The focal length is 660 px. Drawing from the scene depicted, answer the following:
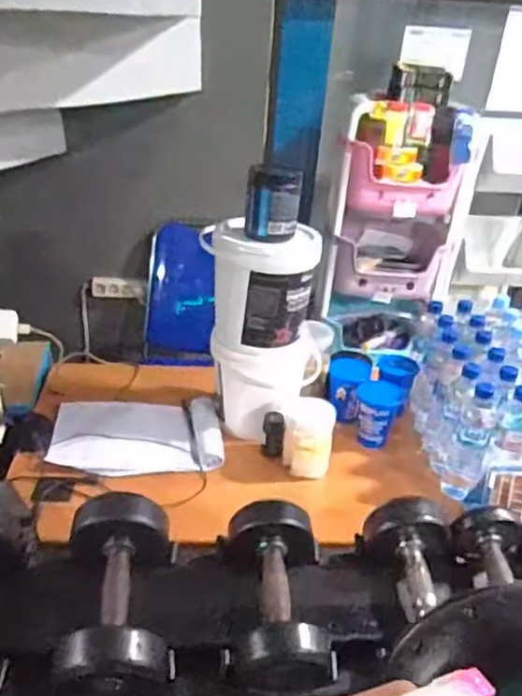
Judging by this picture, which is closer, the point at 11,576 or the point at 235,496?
the point at 11,576

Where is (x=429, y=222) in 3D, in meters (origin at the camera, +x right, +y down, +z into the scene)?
(0.600, -0.440, 2.407)

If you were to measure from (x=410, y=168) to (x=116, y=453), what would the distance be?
4.705ft

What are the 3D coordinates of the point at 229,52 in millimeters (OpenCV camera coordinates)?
(-104, -950, 2250)

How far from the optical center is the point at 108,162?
2.29 metres

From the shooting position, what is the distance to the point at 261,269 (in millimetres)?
1186

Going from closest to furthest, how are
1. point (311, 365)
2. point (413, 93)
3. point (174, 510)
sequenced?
point (174, 510) < point (311, 365) < point (413, 93)

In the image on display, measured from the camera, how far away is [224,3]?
84.31 inches

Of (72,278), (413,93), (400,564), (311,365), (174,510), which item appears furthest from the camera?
(72,278)

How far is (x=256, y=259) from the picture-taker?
1182mm

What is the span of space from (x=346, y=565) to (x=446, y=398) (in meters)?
0.44

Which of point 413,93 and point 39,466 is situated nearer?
point 39,466

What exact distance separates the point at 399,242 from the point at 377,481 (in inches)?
53.47

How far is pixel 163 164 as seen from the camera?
7.879 feet

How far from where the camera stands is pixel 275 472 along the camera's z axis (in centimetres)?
129.5

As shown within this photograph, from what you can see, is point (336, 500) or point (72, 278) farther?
point (72, 278)

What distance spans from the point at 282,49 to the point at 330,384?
1.51 metres

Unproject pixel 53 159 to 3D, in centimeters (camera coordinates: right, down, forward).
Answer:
(-66.5, -59.6, 217.0)

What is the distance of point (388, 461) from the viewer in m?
1.33

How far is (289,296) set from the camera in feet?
4.01

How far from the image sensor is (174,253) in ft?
8.77

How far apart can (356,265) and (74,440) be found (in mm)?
1395

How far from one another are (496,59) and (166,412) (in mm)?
1985
